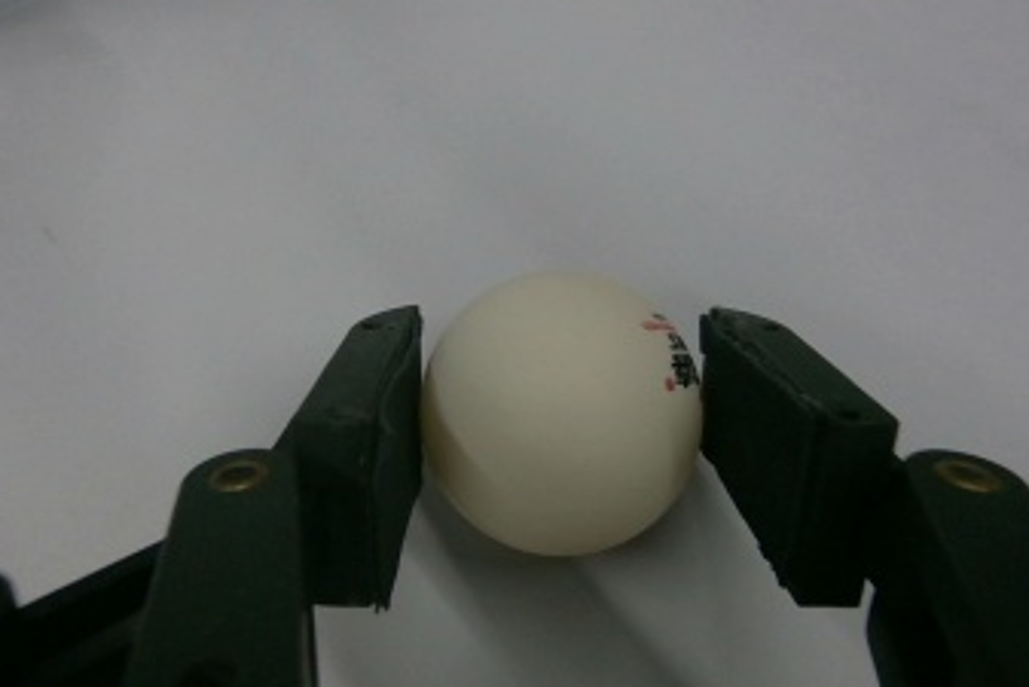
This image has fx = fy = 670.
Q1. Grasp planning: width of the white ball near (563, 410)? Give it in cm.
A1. 3.4 centimetres

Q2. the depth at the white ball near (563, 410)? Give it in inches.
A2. 3.0 inches

